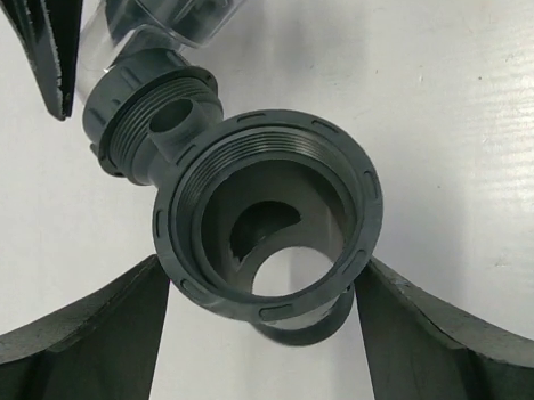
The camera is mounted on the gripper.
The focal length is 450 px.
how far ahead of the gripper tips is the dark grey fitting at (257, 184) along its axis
17 millimetres.

